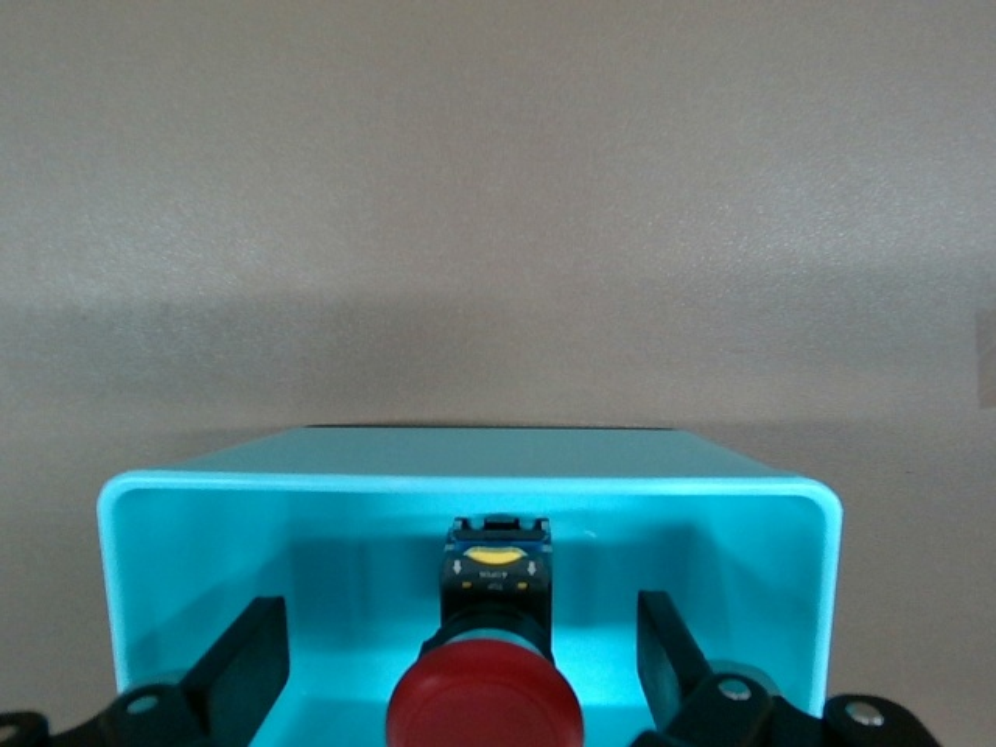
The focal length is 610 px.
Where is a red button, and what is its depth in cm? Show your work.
Position in the image: (472, 693)
Edge pixels: (394, 693), (573, 693)
Apparent span = 573 - 394 = 179 px
Actual span ≈ 3.4 cm
Depth = focal length · actual span / apparent span = 610 · 3.4 / 179 = 11.6 cm
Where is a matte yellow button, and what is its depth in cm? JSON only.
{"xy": [489, 556], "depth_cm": 14.6}
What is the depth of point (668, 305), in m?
0.177
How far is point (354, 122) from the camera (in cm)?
17.2
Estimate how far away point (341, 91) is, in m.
0.170
